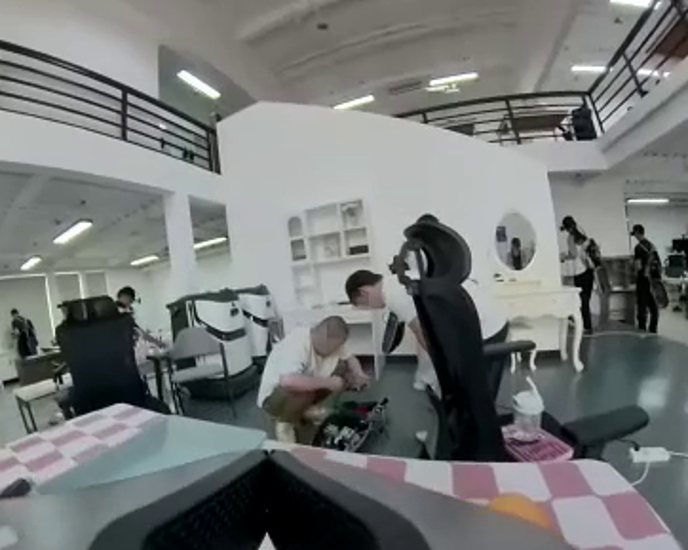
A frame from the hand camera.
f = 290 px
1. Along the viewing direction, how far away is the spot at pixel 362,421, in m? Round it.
1.77 metres
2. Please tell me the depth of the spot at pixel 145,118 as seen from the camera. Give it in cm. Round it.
317 centimetres
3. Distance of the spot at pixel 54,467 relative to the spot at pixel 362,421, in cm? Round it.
173 centimetres
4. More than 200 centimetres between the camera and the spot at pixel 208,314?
yep
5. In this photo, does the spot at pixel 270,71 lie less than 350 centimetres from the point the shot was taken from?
nope
